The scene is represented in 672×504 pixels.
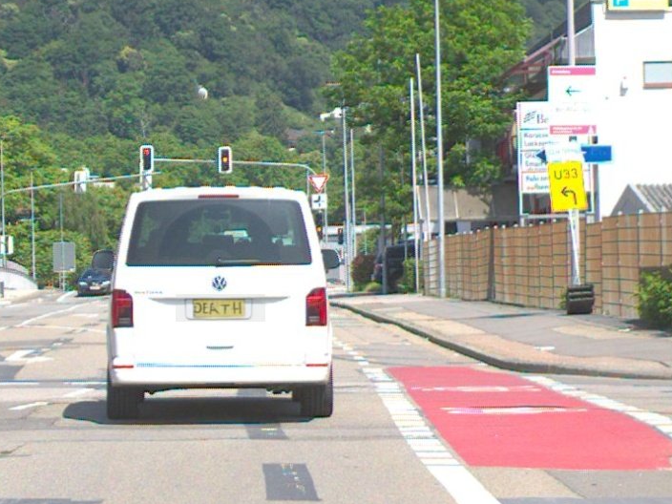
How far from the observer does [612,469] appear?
73.8 feet

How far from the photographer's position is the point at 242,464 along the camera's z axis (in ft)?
75.5

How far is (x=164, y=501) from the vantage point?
773 inches

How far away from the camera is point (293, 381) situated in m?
26.2

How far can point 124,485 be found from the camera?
69.0 feet

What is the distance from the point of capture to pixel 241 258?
2626 cm

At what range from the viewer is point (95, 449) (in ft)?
80.9

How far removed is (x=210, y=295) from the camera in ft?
86.0

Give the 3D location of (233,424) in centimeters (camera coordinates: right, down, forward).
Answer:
(-87, 145, 2765)

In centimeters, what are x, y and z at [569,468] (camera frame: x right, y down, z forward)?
(160, 147, 2245)

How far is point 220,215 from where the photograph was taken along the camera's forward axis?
86.2ft
